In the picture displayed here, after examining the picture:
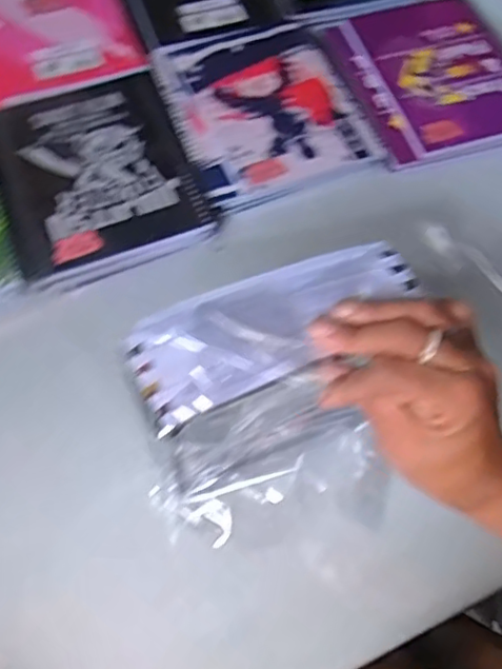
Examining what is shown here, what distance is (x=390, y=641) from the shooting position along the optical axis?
46.0 cm

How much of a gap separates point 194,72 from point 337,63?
148mm

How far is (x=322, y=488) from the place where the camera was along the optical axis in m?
0.494

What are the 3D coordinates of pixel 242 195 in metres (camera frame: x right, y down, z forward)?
(-0.008, -0.126, 0.575)

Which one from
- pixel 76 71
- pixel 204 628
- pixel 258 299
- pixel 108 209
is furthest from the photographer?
pixel 76 71

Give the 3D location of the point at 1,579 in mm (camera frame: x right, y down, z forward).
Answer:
(-173, 169, 457)

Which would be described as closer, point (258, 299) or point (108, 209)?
point (258, 299)

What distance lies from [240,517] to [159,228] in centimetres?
24.7

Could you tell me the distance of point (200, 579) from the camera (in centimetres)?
46.6

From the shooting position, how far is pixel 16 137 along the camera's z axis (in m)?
0.580

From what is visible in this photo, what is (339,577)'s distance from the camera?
475 mm

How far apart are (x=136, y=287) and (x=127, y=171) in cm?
11.2

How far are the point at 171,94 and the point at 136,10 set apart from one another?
127 mm

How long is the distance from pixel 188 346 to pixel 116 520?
21.9cm

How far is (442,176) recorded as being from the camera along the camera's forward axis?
0.611 metres

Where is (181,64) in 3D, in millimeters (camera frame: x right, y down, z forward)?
(-70, -273, 634)

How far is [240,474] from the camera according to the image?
48.6 centimetres

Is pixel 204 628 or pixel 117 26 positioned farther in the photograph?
pixel 117 26

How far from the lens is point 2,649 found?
0.447 meters

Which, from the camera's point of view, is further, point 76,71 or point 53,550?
point 76,71

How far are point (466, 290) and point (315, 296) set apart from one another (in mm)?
269

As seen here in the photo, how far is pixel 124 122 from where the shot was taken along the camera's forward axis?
59.8cm

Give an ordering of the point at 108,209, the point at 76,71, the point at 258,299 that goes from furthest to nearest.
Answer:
1. the point at 76,71
2. the point at 108,209
3. the point at 258,299
